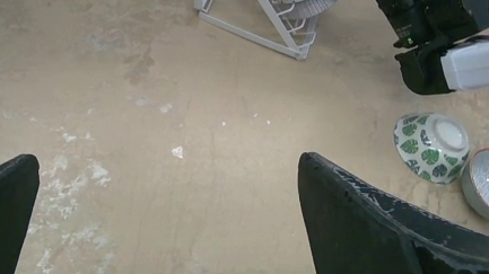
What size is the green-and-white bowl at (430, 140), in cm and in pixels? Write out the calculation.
Physical size ≈ 10.3 cm
Edges: (431, 114), (431, 180)
Size in the image = 180 - 114 = 66 px
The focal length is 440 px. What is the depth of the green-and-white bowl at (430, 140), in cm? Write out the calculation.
Depth = focal length · physical size / size in the image = 440 · 10.3 / 66 = 68.7 cm
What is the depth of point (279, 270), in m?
0.55
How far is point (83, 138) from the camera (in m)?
0.59
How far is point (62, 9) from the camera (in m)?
0.69
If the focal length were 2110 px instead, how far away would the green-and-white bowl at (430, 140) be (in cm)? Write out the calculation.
Depth = focal length · physical size / size in the image = 2110 · 10.3 / 66 = 329.3 cm
